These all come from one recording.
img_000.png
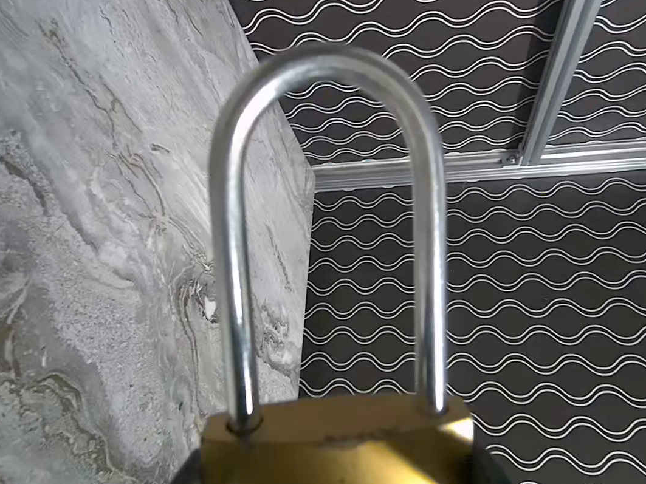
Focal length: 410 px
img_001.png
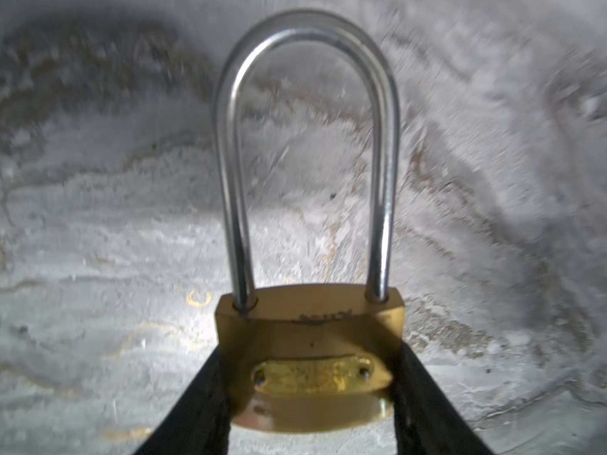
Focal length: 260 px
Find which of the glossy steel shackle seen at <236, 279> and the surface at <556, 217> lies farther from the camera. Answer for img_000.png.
surface at <556, 217>
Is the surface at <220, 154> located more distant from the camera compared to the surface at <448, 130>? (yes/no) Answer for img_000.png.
No
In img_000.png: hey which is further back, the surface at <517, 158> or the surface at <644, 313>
surface at <517, 158>
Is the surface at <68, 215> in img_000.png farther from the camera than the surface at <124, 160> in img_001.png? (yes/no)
Yes
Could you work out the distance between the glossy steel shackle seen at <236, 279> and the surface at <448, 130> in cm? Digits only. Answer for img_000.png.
68.2
